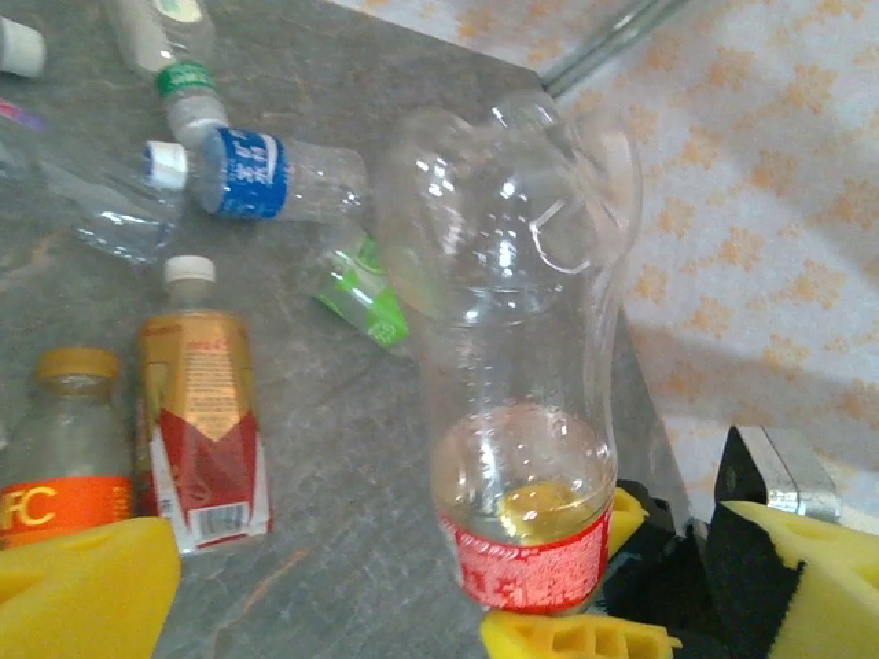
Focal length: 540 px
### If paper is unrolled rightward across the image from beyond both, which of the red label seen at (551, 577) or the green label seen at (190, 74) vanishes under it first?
The green label

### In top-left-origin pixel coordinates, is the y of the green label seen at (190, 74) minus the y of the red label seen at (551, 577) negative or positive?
Negative

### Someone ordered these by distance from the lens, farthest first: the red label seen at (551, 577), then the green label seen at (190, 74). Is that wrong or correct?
Wrong

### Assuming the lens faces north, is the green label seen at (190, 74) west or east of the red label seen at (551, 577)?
West

